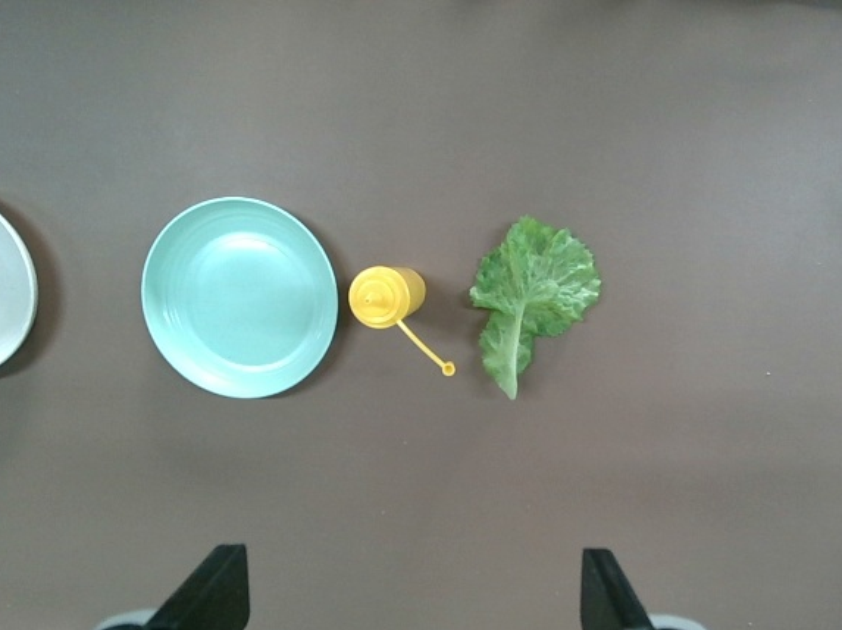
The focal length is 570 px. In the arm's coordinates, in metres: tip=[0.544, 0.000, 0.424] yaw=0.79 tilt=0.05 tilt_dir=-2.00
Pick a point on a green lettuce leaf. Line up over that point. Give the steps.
Green lettuce leaf: at (537, 285)
Spot straight below the gripper: (463, 357)
Error right in the picture ≈ 0.072 m
Error up in the picture ≈ 0.073 m
Picture right, in the arm's axes = (cos(yaw), sin(yaw)) = (cos(0.79), sin(0.79)) = (0.704, 0.710)
Picture up, in the arm's axes = (-sin(yaw), cos(yaw)) = (-0.710, 0.704)
Move = error right * picture right + error up * picture up = 0.072 * (0.704, 0.710) + 0.073 * (-0.710, 0.704) = (-0.001, 0.103) m
Goal = tip + move = (0.544, 0.000) + (-0.001, 0.103) = (0.543, 0.103) m
Distance to move = sqrt((-0.001)^2 + 0.103^2) = 0.103 m
Lined up to begin with (within 0.02 m)? 0.103 >= 0.02, so no
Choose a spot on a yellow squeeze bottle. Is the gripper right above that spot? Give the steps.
Yellow squeeze bottle: at (387, 294)
Spot straight below the gripper: (463, 357)
Error right in the picture ≈ -0.052 m
Error up in the picture ≈ 0.070 m
Picture right, in the arm's axes = (cos(yaw), sin(yaw)) = (cos(0.79), sin(0.79)) = (0.704, 0.710)
Picture up, in the arm's axes = (-sin(yaw), cos(yaw)) = (-0.710, 0.704)
Move = error right * picture right + error up * picture up = -0.052 * (0.704, 0.710) + 0.070 * (-0.710, 0.704) = (-0.086, 0.012) m
Goal = tip + move = (0.544, 0.000) + (-0.086, 0.012) = (0.458, 0.012) m
Distance to move = sqrt((-0.086)^2 + 0.012^2) = 0.087 m
Lined up (within 0.02 m)? 0.087 >= 0.02, so no
